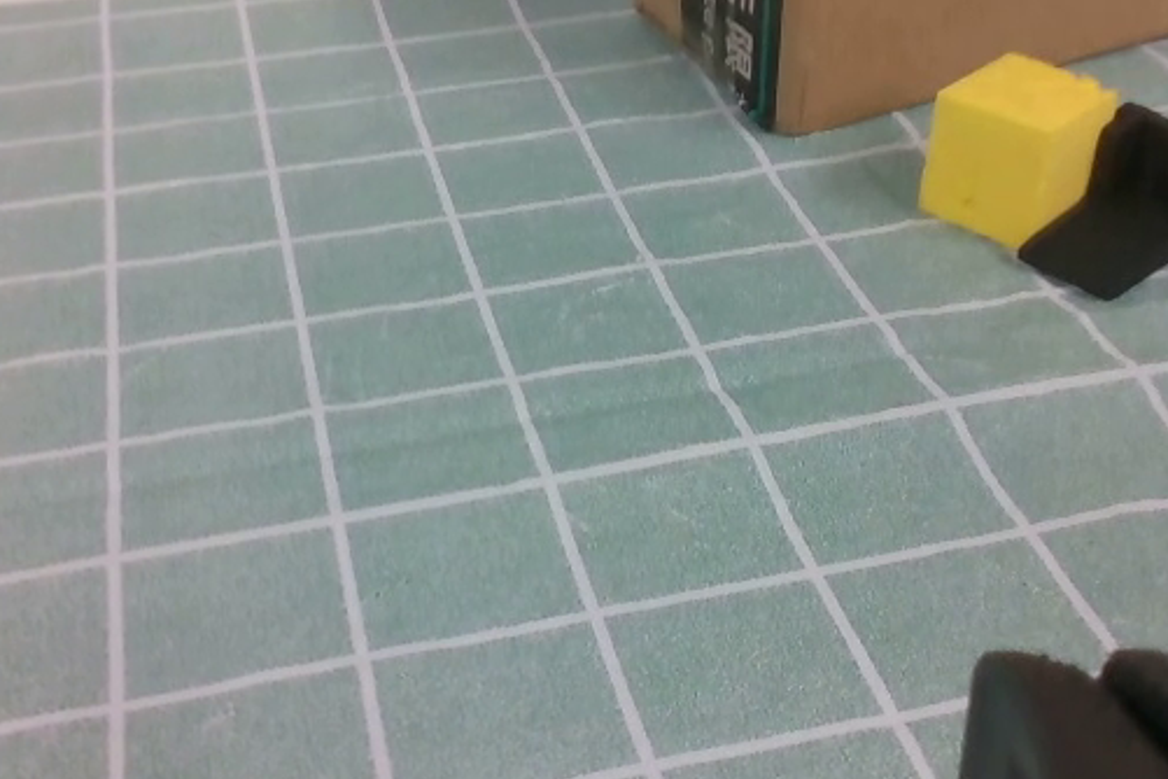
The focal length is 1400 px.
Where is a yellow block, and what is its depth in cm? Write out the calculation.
Pixel: (1010, 145)
Edges: (976, 232), (1043, 63)
Span in the image = sqrt((1043 - 976)^2 + (232 - 63)^2) = 182 px
Actual span ≈ 5.0 cm
Depth = focal length * actual span / span in the image = 1400 * 5.0 / 182 = 38.5 cm
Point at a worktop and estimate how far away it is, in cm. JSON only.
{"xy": [383, 465], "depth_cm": 34.1}
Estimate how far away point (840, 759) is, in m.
0.266
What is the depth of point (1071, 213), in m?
0.393
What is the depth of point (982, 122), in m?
0.388
